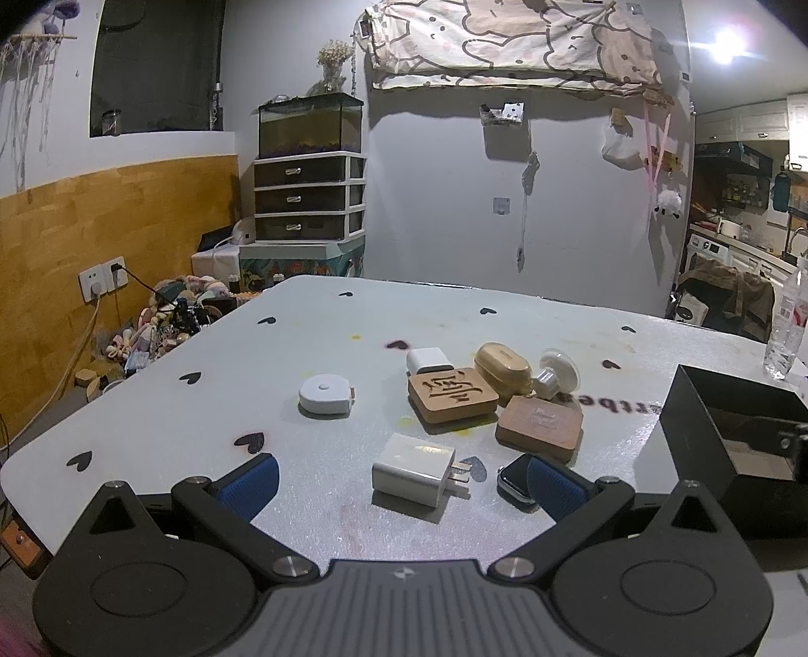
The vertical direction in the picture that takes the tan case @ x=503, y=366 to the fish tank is up.
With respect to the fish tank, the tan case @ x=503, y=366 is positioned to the right in the frame.
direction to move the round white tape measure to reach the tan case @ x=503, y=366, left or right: right
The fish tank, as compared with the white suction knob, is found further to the left in the image.
